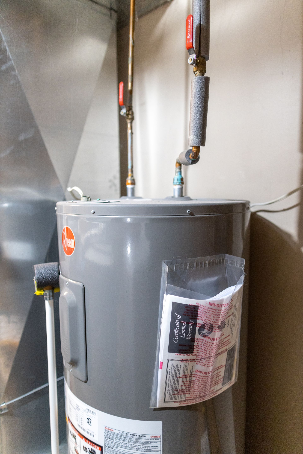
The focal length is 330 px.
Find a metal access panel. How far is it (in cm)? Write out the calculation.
Pixel: (72, 327)
Edge pixels: (67, 278), (79, 379)
Apparent size = sqrt((79 - 67)^2 + (379 - 278)^2) = 102 px
True size ≈ 27.3 cm
Distance from the camera = focal length * true size / apparent size = 330 * 27.3 / 102 = 88.3 cm
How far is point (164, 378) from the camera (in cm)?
79.2
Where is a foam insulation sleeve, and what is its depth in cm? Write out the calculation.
Pixel: (198, 111)
Edge pixels: (196, 145), (201, 76)
Apparent size = sqrt((201 - 196)^2 + (145 - 76)^2) = 69 px
True size ≈ 19.1 cm
Distance from the camera = focal length * true size / apparent size = 330 * 19.1 / 69 = 91.3 cm
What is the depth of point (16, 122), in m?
1.214
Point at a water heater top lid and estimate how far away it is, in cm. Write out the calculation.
Pixel: (152, 207)
Edge pixels: (57, 207), (249, 205)
Apparent size = sqrt((249 - 57)^2 + (207 - 205)^2) = 192 px
True size ≈ 46.4 cm
Distance from the camera = focal length * true size / apparent size = 330 * 46.4 / 192 = 79.8 cm
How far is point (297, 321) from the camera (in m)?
1.099
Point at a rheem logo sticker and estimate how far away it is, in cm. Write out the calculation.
Pixel: (68, 240)
Edge pixels: (66, 225), (69, 254)
Apparent size = sqrt((69 - 66)^2 + (254 - 225)^2) = 29 px
True size ≈ 7.9 cm
Distance from the camera = focal length * true size / apparent size = 330 * 7.9 / 29 = 89.9 cm
